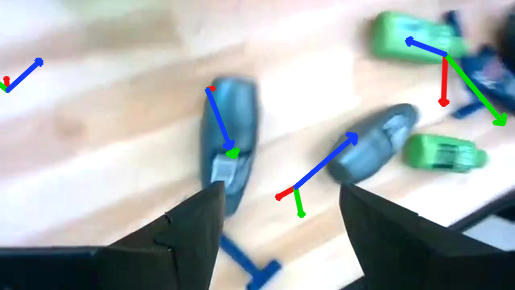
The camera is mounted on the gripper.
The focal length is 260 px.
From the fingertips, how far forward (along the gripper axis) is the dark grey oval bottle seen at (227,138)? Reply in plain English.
That'd be 8 cm.
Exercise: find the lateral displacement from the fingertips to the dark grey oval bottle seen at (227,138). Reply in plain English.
Just about 3 cm left.
